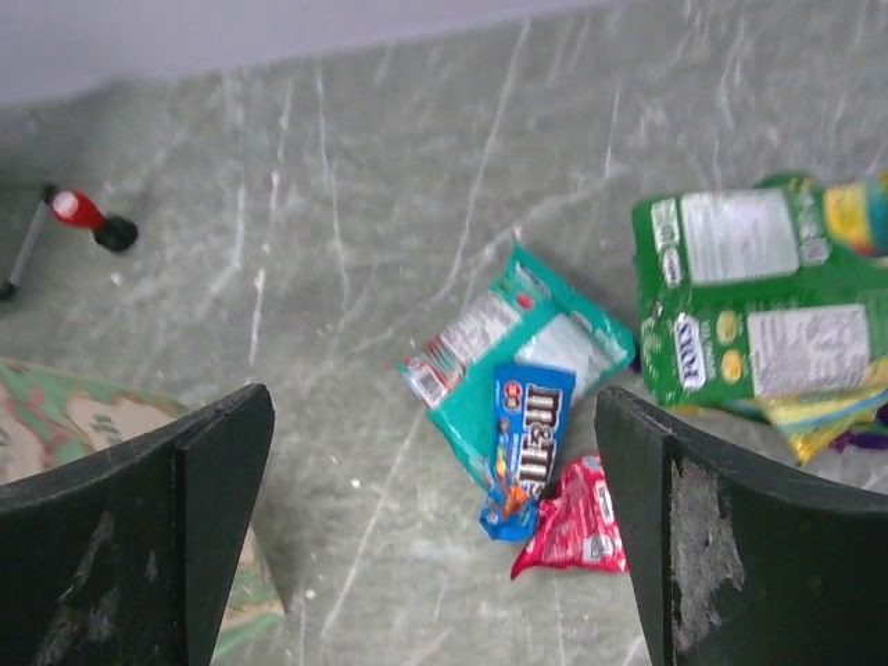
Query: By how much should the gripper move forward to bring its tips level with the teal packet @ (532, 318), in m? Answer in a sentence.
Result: The approach-axis offset between the TCP and the teal packet @ (532, 318) is 0.203 metres.
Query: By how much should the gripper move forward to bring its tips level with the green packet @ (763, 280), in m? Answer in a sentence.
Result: The approach-axis offset between the TCP and the green packet @ (763, 280) is 0.144 metres.
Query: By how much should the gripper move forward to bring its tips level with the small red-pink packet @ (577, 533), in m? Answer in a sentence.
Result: The approach-axis offset between the TCP and the small red-pink packet @ (577, 533) is 0.057 metres.
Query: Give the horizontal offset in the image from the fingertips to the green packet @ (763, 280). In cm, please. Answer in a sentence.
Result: To line the gripper up with the green packet @ (763, 280), it needs to move 18.6 centimetres right.
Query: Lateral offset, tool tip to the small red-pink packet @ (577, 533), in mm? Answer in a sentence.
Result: The off-center distance of the small red-pink packet @ (577, 533) from the gripper centerline is 94 millimetres right.
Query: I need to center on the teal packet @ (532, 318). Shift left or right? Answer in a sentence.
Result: In the photo, the teal packet @ (532, 318) is found to the right of the gripper.
